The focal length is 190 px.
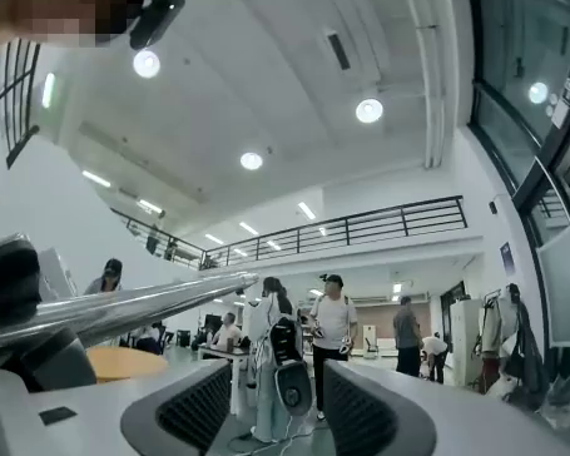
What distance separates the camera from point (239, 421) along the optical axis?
142.2cm

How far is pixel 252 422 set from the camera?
1.429 m

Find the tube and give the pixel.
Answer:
(120, 301)

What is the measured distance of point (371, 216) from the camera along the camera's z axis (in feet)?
14.452

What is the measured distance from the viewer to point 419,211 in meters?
3.895

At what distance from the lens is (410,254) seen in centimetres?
339.9

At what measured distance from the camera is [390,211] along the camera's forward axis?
4.211 meters

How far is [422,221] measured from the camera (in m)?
3.759
